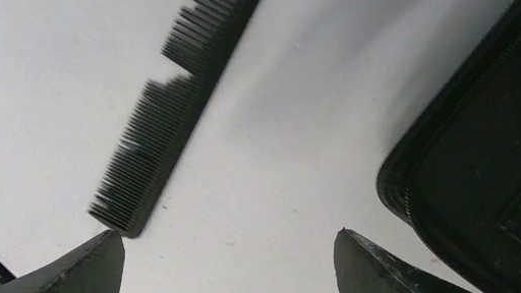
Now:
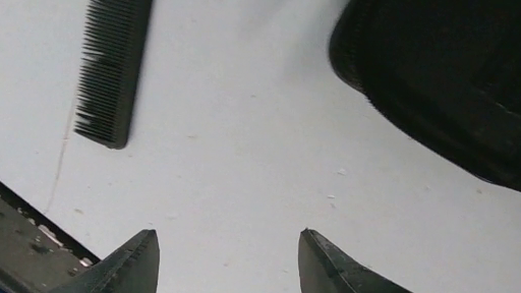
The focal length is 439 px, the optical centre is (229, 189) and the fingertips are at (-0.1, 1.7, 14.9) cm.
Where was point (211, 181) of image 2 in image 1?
[240, 288]
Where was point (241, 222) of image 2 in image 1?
out of view
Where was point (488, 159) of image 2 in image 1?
[504, 285]
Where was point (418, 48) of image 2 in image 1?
[454, 185]
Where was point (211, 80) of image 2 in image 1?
[254, 190]
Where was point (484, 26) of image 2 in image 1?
[508, 173]
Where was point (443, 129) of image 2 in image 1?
[468, 256]
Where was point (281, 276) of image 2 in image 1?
out of view
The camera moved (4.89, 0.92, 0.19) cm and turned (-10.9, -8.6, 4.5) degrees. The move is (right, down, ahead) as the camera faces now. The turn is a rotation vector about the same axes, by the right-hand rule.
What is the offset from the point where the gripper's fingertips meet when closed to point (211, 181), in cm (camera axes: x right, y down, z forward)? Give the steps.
In image 1: (240, 288)
Lens distortion: small
With the camera's turn undone = (240, 288) rotated by (10.9, 8.6, -4.5) degrees = (310, 200)
Disparity in x = 310 - 211 = 99 px
Pixels from centre = 310 - 229 = 81 px
Depth = (focal length · move right - pixels from centre · move ahead) / disparity = (439 · 4.89 - 81 · 0.19) / 99 = (2146.71 - 15.39) / 99 = 2131.32 / 99 = 21.5 cm
Right of the camera = (x - centre x) · depth / focal length = (211 - 229) · 21.5 / 439 = -0.9 cm
Down from the camera = (y - centre y) · depth / focal length = (181 - 189) · 21.5 / 439 = -0.4 cm
From the fingertips = (right, down, depth) - fingertips = (-0.9, -0.4, 21.5) - (-0.1, 1.7, 14.9) = (-0.8, -2.1, 6.6) cm
Between the fingers? no
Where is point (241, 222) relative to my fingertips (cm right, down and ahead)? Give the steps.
In image 1: out of view, so can't triangulate
Depth ≈ 21.9 cm
Right of the camera = (x - centre x) · depth / focal length = (241 - 229) · 21.9 / 439 = 0.6 cm
Down from the camera = (y - centre y) · depth / focal length = (222 - 189) · 21.9 / 439 = 1.6 cm
From the fingertips = (right, down, depth) - fingertips = (0.6, 1.6, 21.9) - (-0.1, 1.7, 14.9) = (0.7, -0.1, 7.0) cm
Between the fingers? no
